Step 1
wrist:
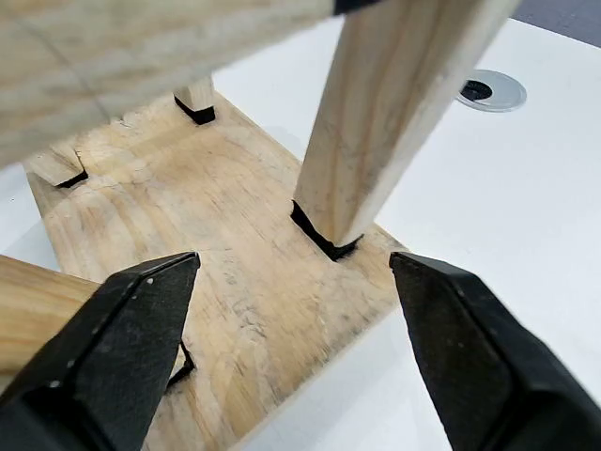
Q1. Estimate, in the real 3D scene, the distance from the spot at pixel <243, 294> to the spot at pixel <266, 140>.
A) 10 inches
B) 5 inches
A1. B

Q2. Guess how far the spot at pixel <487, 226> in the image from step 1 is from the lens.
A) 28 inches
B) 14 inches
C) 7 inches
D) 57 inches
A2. C

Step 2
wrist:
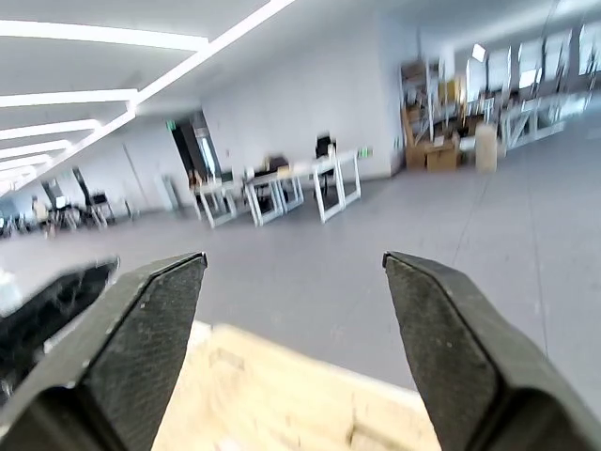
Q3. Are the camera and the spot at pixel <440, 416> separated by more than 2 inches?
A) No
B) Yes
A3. B

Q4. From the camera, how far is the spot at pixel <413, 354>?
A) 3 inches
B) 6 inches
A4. A

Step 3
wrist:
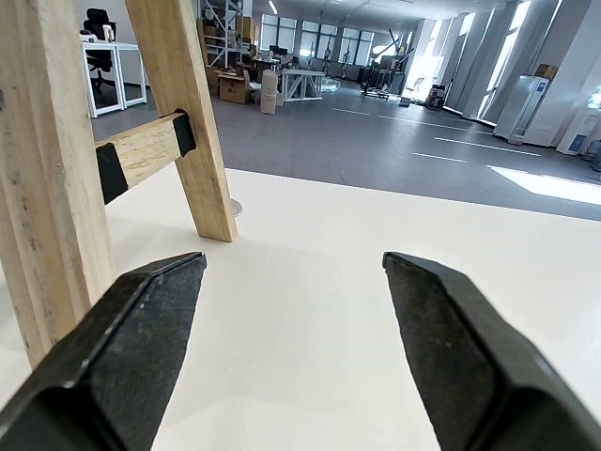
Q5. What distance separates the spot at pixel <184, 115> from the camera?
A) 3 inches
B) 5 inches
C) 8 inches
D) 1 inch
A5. C

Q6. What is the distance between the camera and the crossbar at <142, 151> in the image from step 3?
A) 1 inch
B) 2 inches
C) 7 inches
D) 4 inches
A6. C

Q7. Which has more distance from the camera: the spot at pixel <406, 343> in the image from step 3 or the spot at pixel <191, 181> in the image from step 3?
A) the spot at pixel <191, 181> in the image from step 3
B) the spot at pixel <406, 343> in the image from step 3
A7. A

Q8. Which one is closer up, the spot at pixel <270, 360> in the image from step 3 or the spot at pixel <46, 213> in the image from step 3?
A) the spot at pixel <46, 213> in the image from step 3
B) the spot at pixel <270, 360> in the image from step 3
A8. A

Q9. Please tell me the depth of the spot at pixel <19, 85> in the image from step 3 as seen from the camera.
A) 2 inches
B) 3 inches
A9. B

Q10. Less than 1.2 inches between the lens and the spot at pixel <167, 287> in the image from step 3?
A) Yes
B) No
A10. B

